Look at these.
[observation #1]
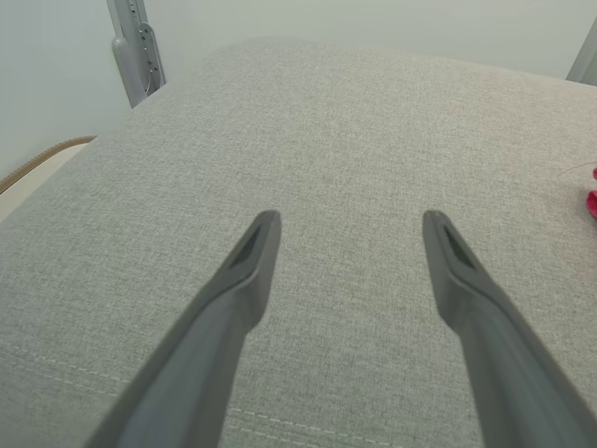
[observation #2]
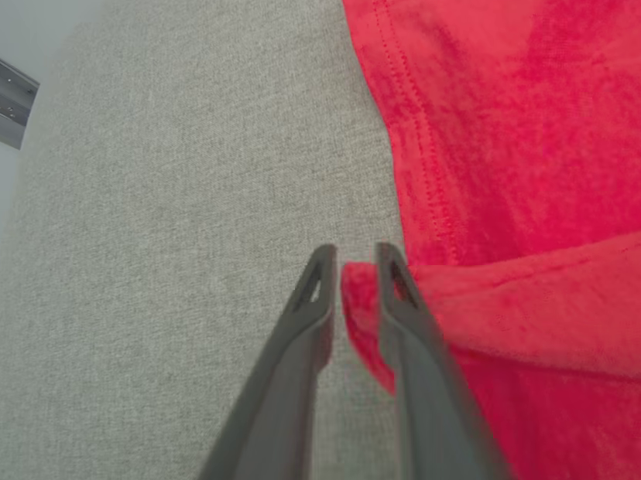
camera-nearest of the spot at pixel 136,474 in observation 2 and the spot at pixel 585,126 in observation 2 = The spot at pixel 585,126 in observation 2
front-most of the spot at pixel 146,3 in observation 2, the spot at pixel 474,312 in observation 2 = The spot at pixel 474,312 in observation 2
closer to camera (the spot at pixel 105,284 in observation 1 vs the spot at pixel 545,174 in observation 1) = The spot at pixel 105,284 in observation 1
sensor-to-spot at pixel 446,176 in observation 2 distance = 135 mm
